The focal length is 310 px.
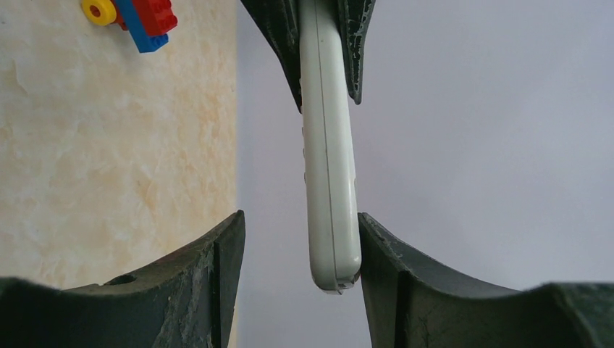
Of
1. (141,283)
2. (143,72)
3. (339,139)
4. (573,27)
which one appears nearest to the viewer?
(141,283)

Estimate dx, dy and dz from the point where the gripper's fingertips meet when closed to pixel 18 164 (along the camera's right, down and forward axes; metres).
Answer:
(-0.231, -0.030, 0.103)

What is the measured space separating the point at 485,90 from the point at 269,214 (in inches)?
18.44

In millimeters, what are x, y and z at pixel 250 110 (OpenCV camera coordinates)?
(-117, -136, 650)

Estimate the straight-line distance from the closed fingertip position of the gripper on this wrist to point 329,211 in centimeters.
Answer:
5.4

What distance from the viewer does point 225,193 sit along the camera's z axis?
1.951ft

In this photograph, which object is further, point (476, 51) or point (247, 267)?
point (247, 267)

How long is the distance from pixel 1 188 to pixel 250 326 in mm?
541

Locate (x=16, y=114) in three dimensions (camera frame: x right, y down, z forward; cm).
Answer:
(-23.5, -5.0, 25.0)

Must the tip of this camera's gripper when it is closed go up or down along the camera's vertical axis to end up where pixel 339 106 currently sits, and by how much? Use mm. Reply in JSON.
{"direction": "up", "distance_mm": 45}

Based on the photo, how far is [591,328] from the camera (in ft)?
0.105

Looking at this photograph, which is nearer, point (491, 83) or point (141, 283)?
point (141, 283)

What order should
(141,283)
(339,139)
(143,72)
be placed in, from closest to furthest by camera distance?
(141,283) < (339,139) < (143,72)

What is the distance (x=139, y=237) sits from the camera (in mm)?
380

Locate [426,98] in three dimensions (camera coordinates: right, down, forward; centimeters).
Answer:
(22.0, -14.4, 57.8)

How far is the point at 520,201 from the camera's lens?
1.790 feet

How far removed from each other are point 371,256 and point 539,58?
0.609m

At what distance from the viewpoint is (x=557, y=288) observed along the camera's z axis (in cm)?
3.5

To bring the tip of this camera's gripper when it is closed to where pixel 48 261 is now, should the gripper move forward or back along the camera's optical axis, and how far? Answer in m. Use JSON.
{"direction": "forward", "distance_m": 0.127}

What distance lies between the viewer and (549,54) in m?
0.527

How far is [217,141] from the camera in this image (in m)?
0.564

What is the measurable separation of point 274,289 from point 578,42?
0.707 m

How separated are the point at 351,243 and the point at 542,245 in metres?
0.605

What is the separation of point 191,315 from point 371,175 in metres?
0.549

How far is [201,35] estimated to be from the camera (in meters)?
0.509

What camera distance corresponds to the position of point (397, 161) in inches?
23.34

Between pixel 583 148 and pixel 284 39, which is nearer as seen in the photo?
pixel 284 39
